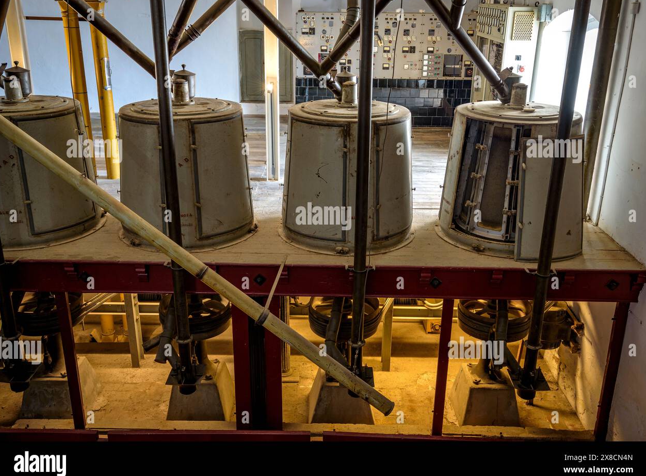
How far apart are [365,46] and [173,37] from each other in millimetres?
3200

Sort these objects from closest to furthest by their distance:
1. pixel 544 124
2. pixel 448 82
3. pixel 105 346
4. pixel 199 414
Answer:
1. pixel 544 124
2. pixel 199 414
3. pixel 105 346
4. pixel 448 82

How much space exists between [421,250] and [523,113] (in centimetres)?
180

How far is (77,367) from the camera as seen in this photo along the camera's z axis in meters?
6.62

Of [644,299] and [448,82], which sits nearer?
[644,299]

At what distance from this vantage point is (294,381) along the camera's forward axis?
8539 millimetres

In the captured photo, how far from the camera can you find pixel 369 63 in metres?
4.67

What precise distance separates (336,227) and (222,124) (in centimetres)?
162

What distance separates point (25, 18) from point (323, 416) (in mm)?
7454

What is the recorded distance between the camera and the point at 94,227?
6.97 m

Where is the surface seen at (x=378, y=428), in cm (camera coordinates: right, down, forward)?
(65, 221, 689)

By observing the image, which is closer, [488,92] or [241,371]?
[241,371]

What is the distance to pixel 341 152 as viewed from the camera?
6.05m

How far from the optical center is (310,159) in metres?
6.19

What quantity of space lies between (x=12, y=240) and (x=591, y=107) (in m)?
6.49

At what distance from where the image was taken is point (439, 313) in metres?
9.83

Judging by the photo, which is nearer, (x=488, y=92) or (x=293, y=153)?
(x=293, y=153)

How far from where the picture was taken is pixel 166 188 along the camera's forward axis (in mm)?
5409

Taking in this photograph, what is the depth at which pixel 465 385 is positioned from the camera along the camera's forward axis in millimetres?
7569

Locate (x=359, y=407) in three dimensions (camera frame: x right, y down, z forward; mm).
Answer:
(464, 2123, 7456)

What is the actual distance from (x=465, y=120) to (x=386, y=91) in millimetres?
6345

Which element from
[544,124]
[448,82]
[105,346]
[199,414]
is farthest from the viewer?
[448,82]

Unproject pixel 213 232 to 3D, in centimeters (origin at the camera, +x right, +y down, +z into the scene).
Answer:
(-118, -6, 642)
